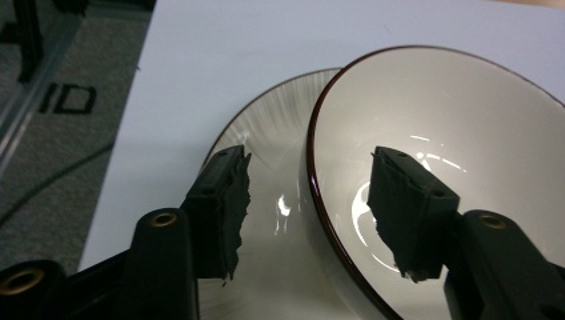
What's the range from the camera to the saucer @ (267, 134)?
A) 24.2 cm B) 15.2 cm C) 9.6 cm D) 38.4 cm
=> B
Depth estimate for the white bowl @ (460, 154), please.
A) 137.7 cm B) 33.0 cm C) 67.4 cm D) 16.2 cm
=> D
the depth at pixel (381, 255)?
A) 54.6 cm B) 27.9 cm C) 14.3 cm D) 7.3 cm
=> C
